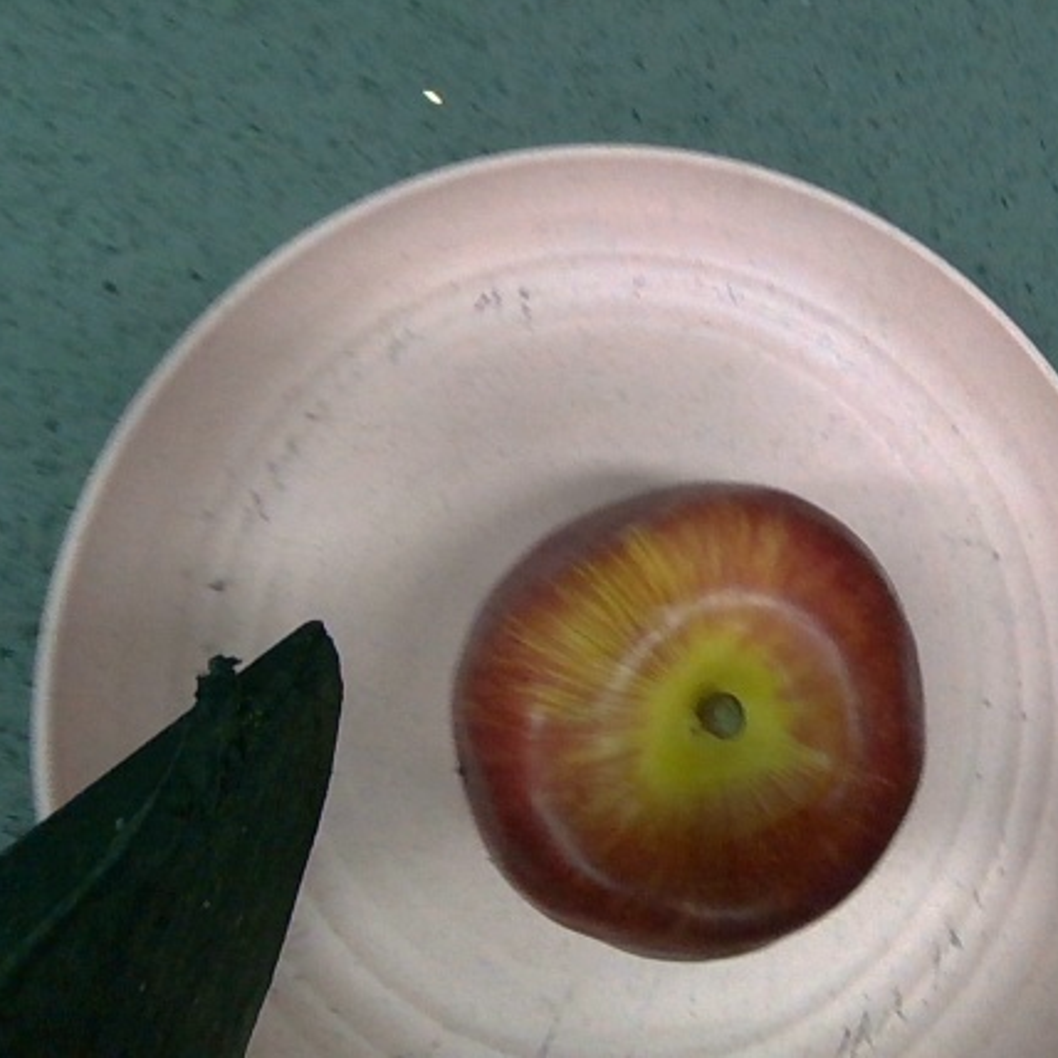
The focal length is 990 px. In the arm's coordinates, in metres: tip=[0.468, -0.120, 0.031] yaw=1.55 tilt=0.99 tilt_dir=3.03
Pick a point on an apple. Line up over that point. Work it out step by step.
Apple: at (690, 705)
Where the gripper would land: (666, 747)
Offset right in the picture ~ 0.003 m
Offset up in the picture ~ 0.006 m
Picture right, in the arm's axes = (cos(yaw), sin(yaw)) = (cos(1.55), sin(1.55)) = (0.021, 1.000)
Picture up, in the arm's axes = (-sin(yaw), cos(yaw)) = (-1.000, 0.021)
Move = offset right * picture right + offset up * picture up = 0.003 * (0.021, 1.000) + 0.006 * (-1.000, 0.021) = (-0.006, 0.003) m
Goal = tip + move = (0.468, -0.120) + (-0.006, 0.003) = (0.462, -0.117) m
Distance to move = sqrt((-0.006)**2 + 0.003**2) = 0.007 m
Lined up already (within 0.02 m)? 0.007 < 0.02, so yes
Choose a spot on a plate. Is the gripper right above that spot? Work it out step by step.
Plate: at (527, 339)
Where the gripper would land: (666, 747)
Offset right in the picture ~ -0.024 m
Offset up in the picture ~ 0.102 m
Picture right, in the arm's axes = (cos(yaw), sin(yaw)) = (cos(1.55), sin(1.55)) = (0.021, 1.000)
Picture up, in the arm's axes = (-sin(yaw), cos(yaw)) = (-1.000, 0.021)
Move = offset right * picture right + offset up * picture up = -0.024 * (0.021, 1.000) + 0.102 * (-1.000, 0.021) = (-0.103, -0.022) m
Goal = tip + move = (0.468, -0.120) + (-0.103, -0.022) = (0.365, -0.142) m
Distance to move = sqrt((-0.103)**2 + (-0.022)**2) = 0.105 m
Lined up (within 0.02 m)? 0.105 >= 0.02, so no
